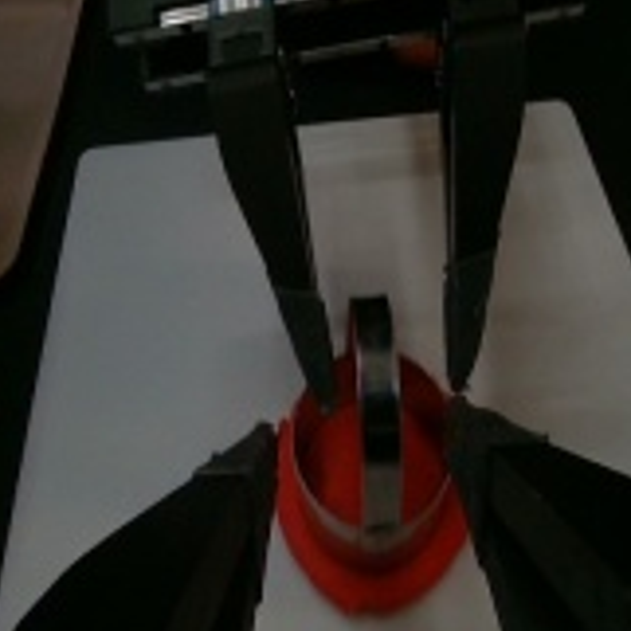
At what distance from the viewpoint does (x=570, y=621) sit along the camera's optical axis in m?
0.11

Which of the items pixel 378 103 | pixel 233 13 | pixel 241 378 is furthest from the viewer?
pixel 378 103

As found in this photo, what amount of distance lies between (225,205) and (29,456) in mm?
124

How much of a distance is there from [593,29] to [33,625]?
39.6 cm

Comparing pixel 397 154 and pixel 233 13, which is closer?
pixel 233 13

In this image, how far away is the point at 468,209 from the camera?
0.584 ft

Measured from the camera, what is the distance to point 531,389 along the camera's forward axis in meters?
0.25

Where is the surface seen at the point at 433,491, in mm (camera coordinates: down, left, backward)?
(43, -38, -197)

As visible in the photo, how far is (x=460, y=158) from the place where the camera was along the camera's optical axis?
0.568 feet

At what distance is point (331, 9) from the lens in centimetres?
17.6

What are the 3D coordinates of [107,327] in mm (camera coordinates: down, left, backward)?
(4, 91, -275)

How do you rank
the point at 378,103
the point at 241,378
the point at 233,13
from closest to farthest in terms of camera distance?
the point at 233,13
the point at 241,378
the point at 378,103

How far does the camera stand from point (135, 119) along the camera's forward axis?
344mm

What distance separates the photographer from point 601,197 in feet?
0.98

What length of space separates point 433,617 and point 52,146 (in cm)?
26.4

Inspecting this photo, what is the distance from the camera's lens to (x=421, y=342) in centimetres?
26.0

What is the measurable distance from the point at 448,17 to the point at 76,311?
0.19 meters

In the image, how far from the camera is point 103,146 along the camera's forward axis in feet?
1.09

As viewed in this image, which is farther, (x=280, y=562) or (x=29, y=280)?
(x=29, y=280)

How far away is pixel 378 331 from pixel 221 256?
0.448ft

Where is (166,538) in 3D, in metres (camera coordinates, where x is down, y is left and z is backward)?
(0.025, 0.022, -0.093)

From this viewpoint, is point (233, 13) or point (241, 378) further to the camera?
point (241, 378)

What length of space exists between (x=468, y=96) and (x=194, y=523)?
11.6cm
